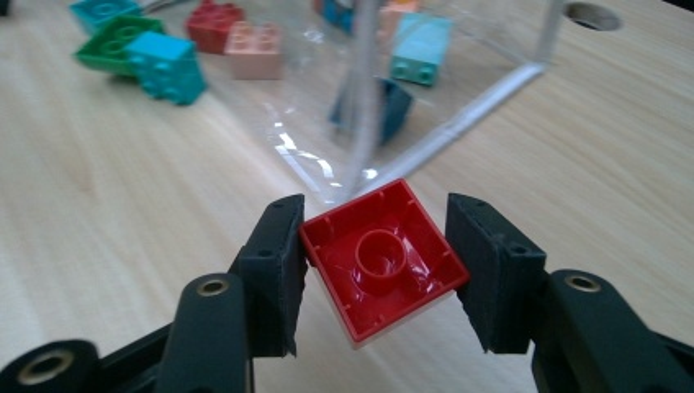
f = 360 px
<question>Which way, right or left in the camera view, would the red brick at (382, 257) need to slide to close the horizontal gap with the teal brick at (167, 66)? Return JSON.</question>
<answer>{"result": "left"}</answer>
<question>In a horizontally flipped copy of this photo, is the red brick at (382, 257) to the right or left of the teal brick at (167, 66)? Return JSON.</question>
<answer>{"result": "left"}</answer>
